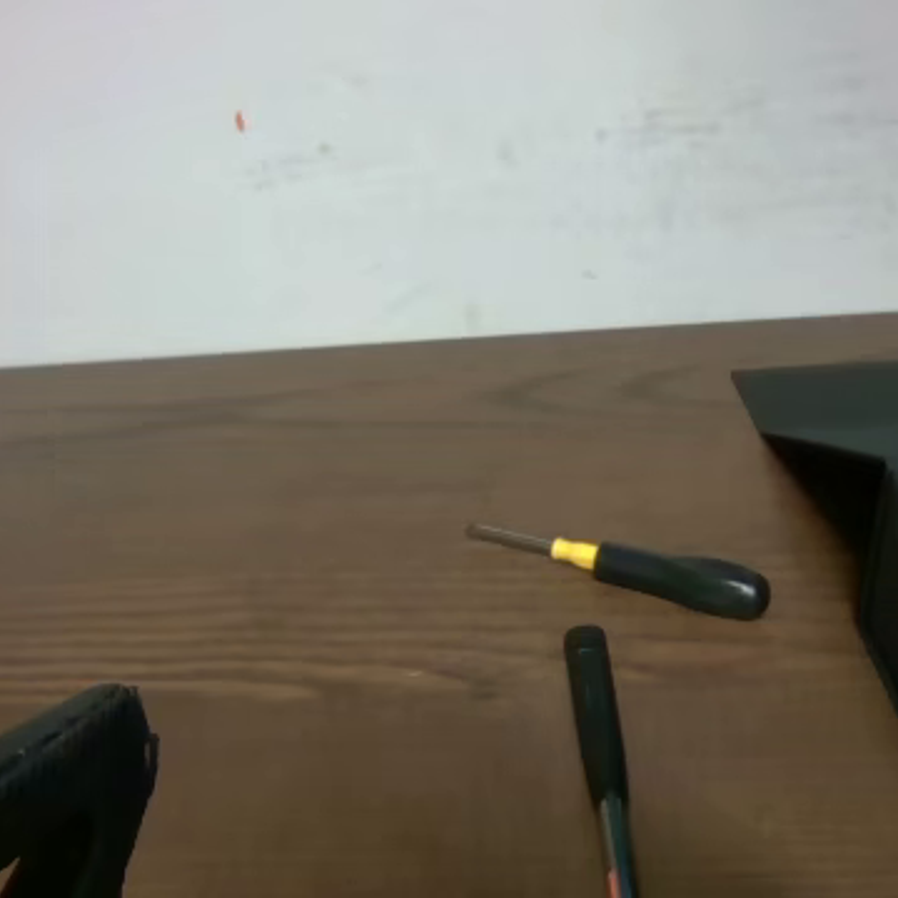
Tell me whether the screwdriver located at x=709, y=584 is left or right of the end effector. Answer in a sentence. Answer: Aligning the TCP with the screwdriver located at x=709, y=584 requires a shift to the right.
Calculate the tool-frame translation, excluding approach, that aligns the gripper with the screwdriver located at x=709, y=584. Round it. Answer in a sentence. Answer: Aligning the claw with the screwdriver located at x=709, y=584 in the gripper frame takes 7cm right and 13cm down.
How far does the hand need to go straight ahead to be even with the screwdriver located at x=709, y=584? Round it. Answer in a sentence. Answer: Counting only the direction the gripper points, the screwdriver located at x=709, y=584 is ahead of the jaw tips by 21cm.
